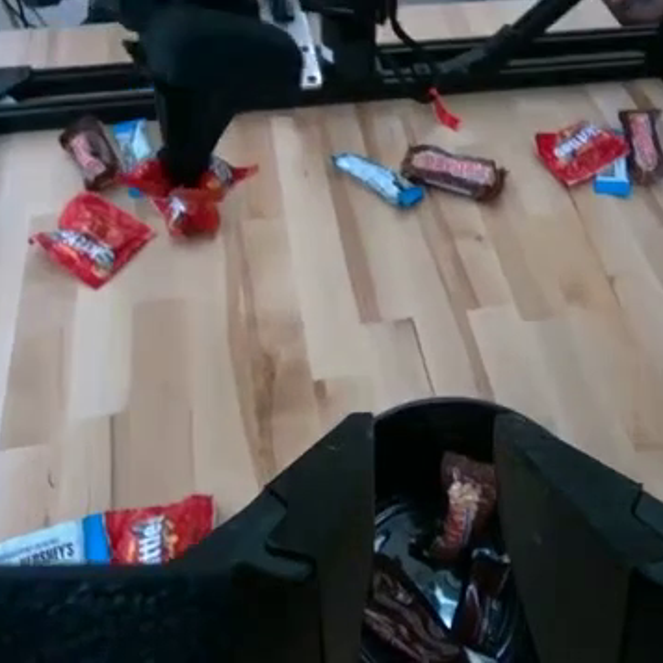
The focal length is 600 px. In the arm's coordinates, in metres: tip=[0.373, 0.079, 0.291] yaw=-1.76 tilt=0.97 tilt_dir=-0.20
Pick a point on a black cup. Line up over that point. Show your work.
Black cup: at (433, 535)
Spot straight below the gripper: (395, 662)
Gap right in the picture ~ 0.025 m
Gap up in the picture ~ 0.068 m
Picture right, in the arm's axes = (cos(yaw), sin(yaw)) = (cos(-1.76), sin(-1.76)) = (-0.188, -0.982)
Picture up, in the arm's axes = (-sin(yaw), cos(yaw)) = (0.982, -0.188)
Move = gap right * picture right + gap up * picture up = 0.025 * (-0.188, -0.982) + 0.068 * (0.982, -0.188) = (0.062, -0.037) m
New position = tip + move = (0.373, 0.079) + (0.062, -0.037) = (0.435, 0.042) m
Length of the move = sqrt(0.062**2 + (-0.037)**2) = 0.072 m
Lined up to begin with (within 0.02 m)? 0.072 >= 0.02, so no
